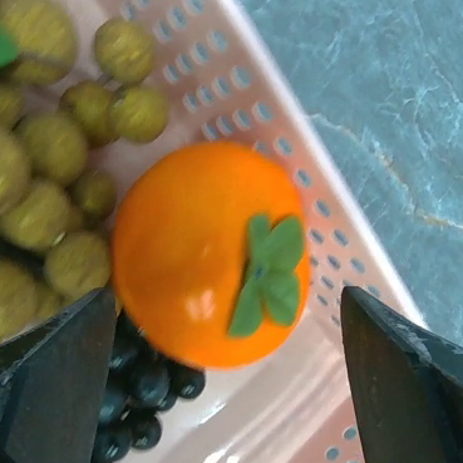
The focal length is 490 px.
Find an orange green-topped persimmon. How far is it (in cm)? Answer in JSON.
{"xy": [213, 266], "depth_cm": 15.9}
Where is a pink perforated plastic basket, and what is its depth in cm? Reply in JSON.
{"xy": [257, 458], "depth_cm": 26.9}
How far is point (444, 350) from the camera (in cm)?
9.5
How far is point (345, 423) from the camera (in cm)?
27.4
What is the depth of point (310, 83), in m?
0.269
